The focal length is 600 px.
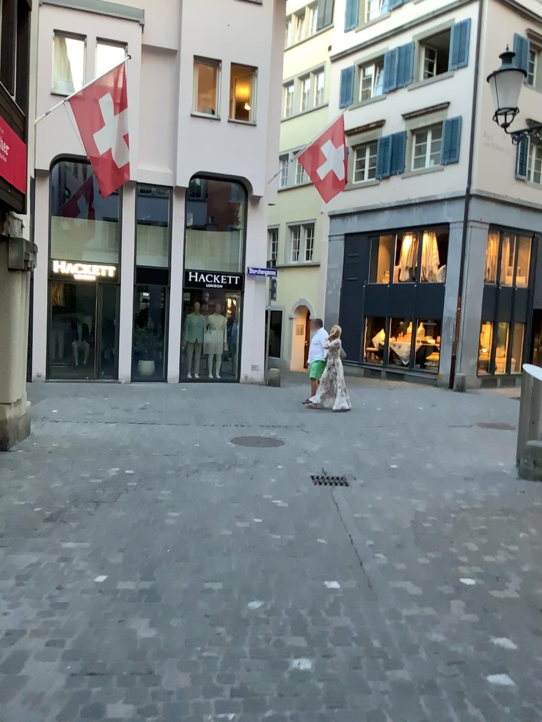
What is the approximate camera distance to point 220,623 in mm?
2891

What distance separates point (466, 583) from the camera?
3.59 meters

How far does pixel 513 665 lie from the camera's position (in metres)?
2.66

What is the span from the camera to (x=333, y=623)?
2.98 meters

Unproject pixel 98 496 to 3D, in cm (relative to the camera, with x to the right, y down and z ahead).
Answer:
(-143, 119, 499)

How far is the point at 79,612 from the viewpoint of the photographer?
2922 mm

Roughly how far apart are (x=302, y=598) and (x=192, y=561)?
0.79m

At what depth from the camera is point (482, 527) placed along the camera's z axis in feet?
15.4

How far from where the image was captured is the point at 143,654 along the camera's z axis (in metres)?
2.57

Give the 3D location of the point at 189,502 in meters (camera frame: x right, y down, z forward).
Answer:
(-0.67, 1.24, 4.97)

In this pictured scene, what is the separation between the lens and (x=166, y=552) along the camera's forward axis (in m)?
3.82

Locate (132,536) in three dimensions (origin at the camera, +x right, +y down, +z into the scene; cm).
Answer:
(-94, 125, 409)

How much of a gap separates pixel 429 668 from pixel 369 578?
3.31 ft

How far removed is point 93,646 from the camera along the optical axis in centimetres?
261
